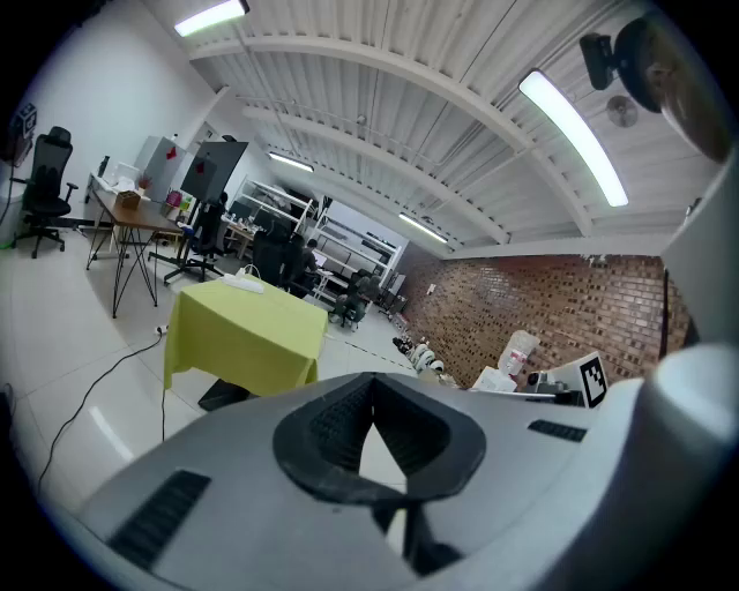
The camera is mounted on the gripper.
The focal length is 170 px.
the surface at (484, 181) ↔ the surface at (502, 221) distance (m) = 0.90
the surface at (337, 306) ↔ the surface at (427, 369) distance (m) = 1.83
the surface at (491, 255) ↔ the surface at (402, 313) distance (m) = 3.35
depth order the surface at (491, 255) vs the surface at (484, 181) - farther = surface at (491, 255)
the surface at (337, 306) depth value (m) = 3.07
